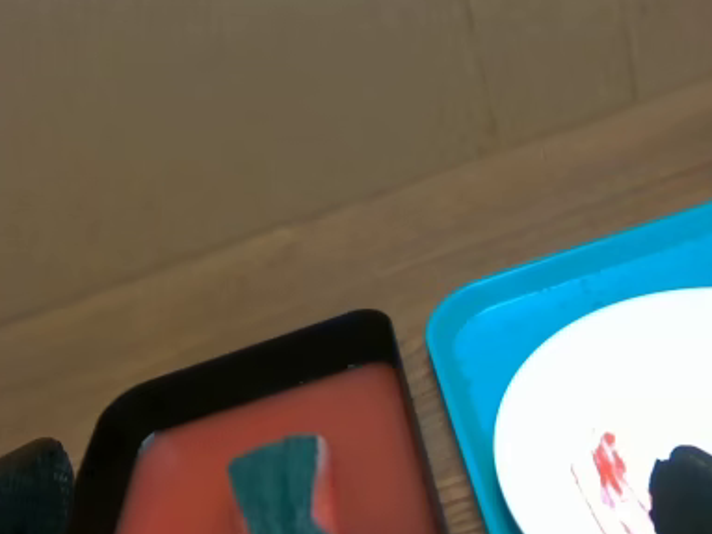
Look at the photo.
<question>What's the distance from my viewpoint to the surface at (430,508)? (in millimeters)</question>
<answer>280 mm</answer>
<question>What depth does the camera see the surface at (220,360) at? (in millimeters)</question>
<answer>376 mm</answer>
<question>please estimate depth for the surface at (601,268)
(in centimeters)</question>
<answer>39.0 cm</answer>
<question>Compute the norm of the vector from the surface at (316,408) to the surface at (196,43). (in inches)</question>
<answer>14.5 in</answer>
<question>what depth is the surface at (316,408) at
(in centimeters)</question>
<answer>36.2 cm</answer>
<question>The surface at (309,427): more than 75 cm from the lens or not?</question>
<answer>no</answer>
